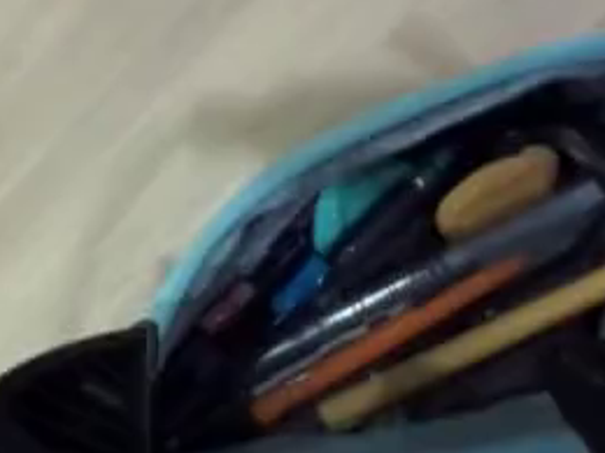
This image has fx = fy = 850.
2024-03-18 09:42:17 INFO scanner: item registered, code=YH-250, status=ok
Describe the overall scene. An open pouch with a dark inside lies on a pale surface, seen from close above. It holds several long, thin items like pens or pencils, along with some smaller objects. The picture is rather blurry.
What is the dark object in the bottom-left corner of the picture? Probably part of the gripper
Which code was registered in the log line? YH-250
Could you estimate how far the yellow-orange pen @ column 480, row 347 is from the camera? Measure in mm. about 291 mm
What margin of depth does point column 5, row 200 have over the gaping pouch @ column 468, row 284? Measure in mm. about 45 mm
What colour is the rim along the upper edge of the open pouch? The rim is light blue.
